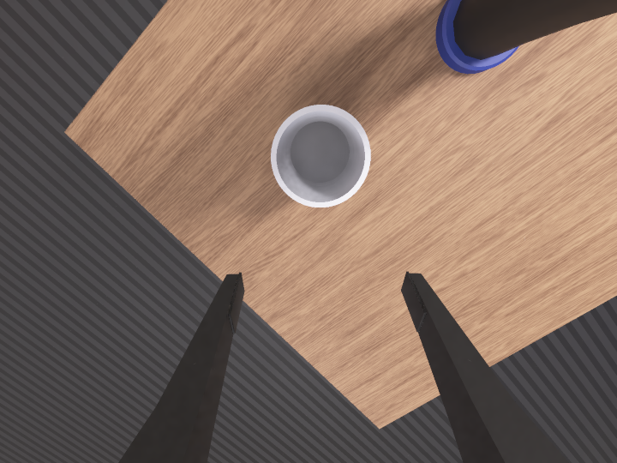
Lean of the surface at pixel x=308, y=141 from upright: 90 degrees
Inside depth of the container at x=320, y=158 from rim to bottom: 10.8 centimeters
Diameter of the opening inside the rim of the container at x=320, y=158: 7.8 centimeters
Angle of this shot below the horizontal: 72 degrees
